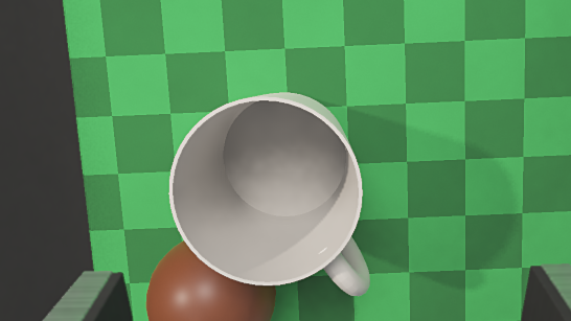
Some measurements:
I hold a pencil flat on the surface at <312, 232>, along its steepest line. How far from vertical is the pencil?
About 1 degree
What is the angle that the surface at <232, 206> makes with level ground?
About 89 degrees
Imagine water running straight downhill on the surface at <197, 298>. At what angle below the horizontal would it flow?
About 23 degrees
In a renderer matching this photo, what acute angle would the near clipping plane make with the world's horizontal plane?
About 11 degrees
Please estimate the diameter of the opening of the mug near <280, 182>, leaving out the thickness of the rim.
About 7.3cm
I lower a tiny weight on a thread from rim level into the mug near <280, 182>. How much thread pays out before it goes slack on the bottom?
About 9.0cm
